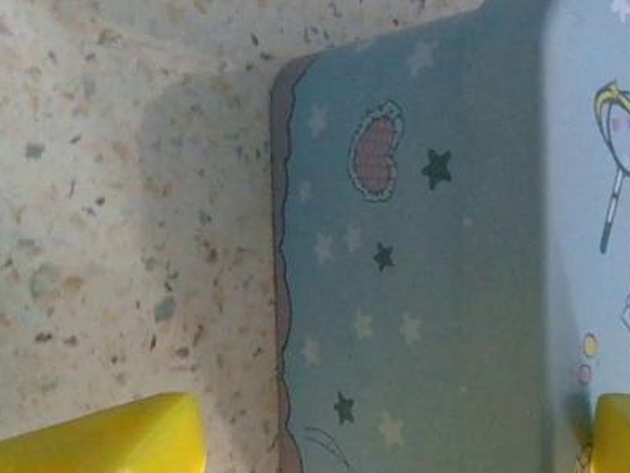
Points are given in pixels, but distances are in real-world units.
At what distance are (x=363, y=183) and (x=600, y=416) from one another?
0.183 feet

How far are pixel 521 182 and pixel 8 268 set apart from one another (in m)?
0.088

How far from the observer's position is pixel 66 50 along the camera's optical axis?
4.58 inches

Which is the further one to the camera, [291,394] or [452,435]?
[291,394]

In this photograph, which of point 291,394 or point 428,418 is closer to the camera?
point 428,418

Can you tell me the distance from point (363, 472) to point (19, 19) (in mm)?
104

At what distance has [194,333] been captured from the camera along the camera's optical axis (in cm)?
13.4

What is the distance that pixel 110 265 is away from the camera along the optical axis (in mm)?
124

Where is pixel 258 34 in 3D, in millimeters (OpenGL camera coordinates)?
(-12, 45, -138)

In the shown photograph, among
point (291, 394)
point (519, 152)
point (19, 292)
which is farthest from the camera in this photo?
point (291, 394)

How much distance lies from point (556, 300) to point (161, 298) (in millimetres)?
79

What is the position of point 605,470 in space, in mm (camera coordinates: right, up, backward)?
(41, -33, -85)

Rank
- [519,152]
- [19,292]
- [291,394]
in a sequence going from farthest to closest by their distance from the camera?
[291,394]
[19,292]
[519,152]

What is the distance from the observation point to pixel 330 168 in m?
0.123

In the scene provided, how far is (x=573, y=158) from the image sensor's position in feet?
0.281

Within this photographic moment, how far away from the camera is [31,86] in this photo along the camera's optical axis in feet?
0.373

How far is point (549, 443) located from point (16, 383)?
9.0cm

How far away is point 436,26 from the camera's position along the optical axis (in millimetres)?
101

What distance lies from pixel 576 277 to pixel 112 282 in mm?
85

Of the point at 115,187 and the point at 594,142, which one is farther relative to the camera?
the point at 115,187

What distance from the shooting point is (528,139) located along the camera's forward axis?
0.278 feet

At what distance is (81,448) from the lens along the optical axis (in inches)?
3.04

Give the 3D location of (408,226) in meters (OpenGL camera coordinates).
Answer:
(0.016, 0.002, -0.106)
